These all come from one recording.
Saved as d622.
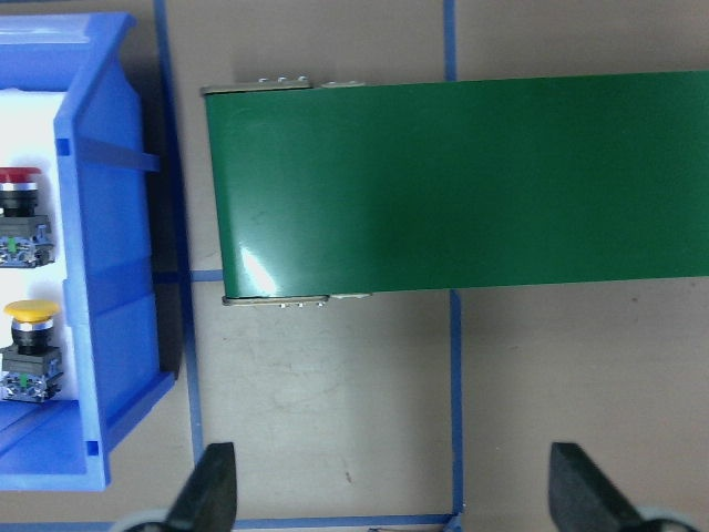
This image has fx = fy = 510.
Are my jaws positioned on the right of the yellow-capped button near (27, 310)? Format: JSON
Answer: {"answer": true}
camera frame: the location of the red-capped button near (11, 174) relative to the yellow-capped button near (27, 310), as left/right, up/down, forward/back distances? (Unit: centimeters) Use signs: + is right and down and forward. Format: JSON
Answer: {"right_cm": 0.0, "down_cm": -10.3, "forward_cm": -1.9}
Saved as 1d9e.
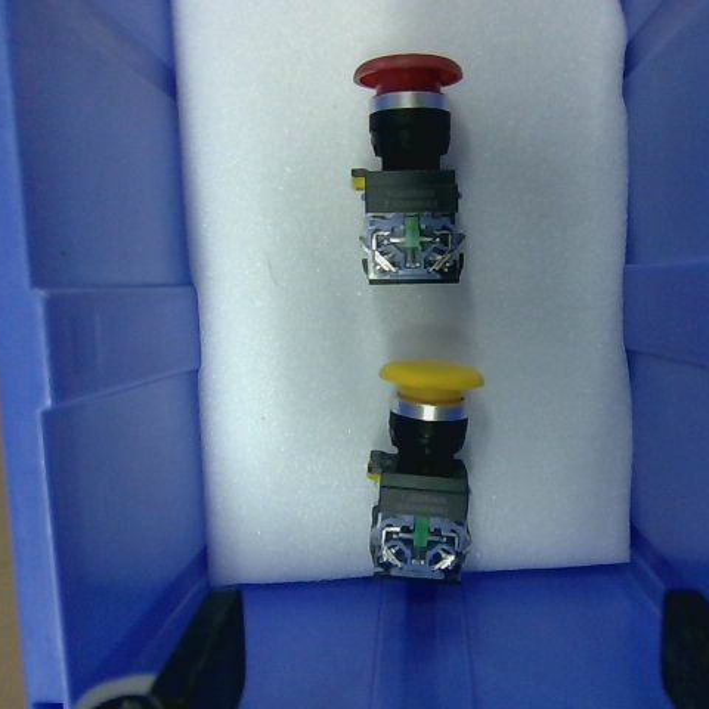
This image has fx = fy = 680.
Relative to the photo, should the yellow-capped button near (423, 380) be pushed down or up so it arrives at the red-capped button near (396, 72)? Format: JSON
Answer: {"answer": "up"}
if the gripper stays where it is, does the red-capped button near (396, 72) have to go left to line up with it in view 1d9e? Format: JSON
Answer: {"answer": false}
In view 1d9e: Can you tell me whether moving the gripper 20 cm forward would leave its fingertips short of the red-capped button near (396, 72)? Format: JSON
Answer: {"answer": false}
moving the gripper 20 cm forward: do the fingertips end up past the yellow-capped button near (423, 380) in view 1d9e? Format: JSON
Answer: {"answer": true}
